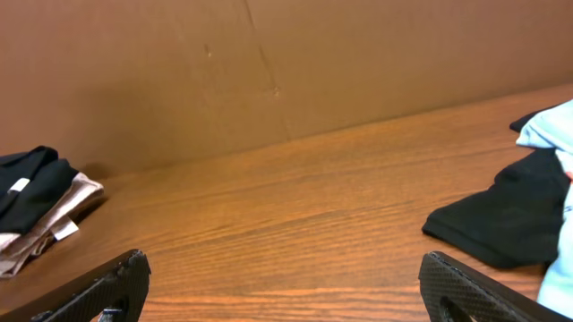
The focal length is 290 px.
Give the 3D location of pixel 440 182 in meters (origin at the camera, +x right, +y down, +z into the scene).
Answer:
(0.210, 0.030, 0.387)

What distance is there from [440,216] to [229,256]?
262 millimetres

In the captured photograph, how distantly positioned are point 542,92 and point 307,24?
0.43 metres

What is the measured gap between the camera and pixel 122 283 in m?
0.08

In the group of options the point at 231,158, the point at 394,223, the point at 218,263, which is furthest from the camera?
the point at 231,158

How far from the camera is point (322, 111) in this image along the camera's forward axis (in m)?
0.59

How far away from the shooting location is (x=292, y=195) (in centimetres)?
46.0

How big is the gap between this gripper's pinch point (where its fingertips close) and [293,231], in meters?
0.30

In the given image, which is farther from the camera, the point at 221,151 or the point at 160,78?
the point at 221,151

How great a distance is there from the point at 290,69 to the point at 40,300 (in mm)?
534

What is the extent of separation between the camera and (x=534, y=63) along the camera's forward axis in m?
0.50

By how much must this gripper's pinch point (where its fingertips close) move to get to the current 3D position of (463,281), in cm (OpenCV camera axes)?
(4.6, -0.4, -2.2)

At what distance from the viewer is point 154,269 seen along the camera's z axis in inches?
15.90

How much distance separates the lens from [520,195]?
30.7 centimetres

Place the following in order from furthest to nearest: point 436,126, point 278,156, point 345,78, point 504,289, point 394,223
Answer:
1. point 278,156
2. point 345,78
3. point 436,126
4. point 394,223
5. point 504,289

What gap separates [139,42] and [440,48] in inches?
21.85

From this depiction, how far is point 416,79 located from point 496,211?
12.40 inches

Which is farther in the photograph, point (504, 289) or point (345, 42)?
point (345, 42)

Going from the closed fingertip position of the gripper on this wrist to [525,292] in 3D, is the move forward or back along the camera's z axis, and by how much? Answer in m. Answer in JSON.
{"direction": "forward", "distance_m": 0.148}

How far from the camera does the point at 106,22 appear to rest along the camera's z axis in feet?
1.76

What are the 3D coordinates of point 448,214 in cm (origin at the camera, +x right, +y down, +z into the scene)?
(18.1, 6.0, 31.7)

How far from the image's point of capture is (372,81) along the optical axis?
54.9 centimetres

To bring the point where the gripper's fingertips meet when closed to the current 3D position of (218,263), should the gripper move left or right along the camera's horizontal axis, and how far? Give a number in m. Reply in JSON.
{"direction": "left", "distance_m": 0.085}

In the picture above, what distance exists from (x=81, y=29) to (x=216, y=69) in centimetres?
26.4

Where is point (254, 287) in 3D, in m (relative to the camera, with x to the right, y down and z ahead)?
(-0.033, 0.145, 0.329)

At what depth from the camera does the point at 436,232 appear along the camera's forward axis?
12.16 inches
